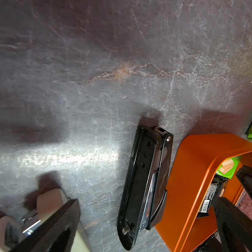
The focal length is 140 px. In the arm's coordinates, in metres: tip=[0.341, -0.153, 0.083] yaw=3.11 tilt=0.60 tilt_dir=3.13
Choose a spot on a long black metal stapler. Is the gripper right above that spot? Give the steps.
Long black metal stapler: pixel (143, 185)
Spot straight below the gripper: (109, 150)
Offset right in the image ~ 0.025 m
Offset up in the image ~ -0.040 m
Image right, in the arm's axes = (cos(yaw), sin(yaw)) = (cos(3.11), sin(3.11)) = (-1.000, 0.032)
Image up, in the arm's axes = (-sin(yaw), cos(yaw)) = (-0.032, -1.000)
Move = offset right * image right + offset up * image up = 0.025 * (-1.000, 0.032) + (-0.040) * (-0.032, -1.000) = (-0.024, 0.041) m
Goal = tip + move = (0.341, -0.153) + (-0.024, 0.041) = (0.317, -0.112) m
Length of the move = sqrt((-0.024)**2 + 0.041**2) = 0.048 m
Lined up (within 0.02 m)? 0.048 >= 0.02, so no
